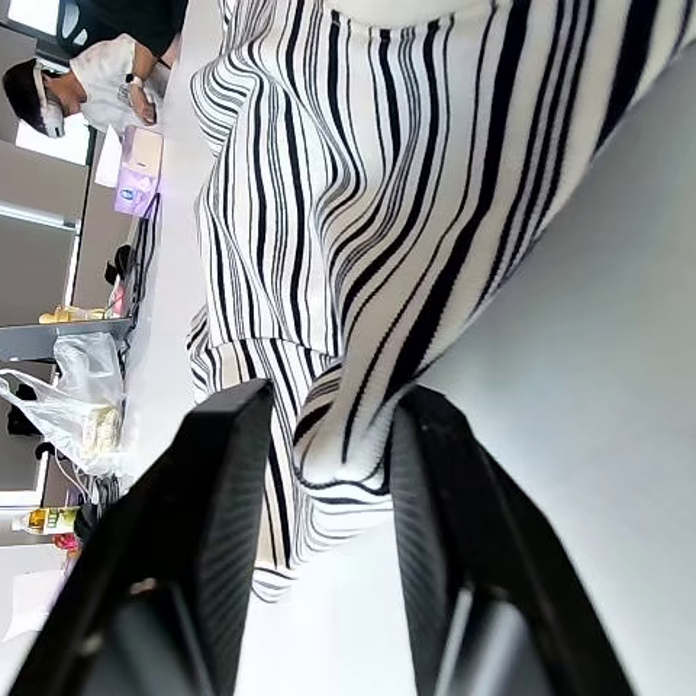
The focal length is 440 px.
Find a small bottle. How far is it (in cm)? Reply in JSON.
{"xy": [45, 521], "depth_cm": 96.5}
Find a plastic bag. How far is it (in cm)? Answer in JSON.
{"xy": [74, 412], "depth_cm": 81.5}
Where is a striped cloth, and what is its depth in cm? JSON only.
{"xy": [393, 167], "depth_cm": 13.2}
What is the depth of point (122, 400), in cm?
87.0
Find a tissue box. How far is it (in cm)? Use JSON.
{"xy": [142, 145], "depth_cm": 74.7}
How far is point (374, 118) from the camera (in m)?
0.144
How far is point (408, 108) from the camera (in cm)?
13.2
